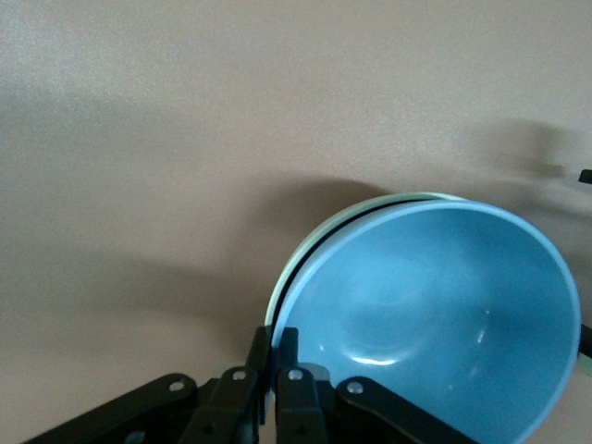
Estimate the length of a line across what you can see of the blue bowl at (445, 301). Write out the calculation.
Actual size: about 12.4 cm
Opposite edges: (310, 254), (575, 359)
Size in pixels = sqrt((575 - 310)^2 + (359 - 254)^2) = 285 px
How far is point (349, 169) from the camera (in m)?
0.199
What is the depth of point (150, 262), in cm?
19.7
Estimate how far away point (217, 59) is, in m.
0.179
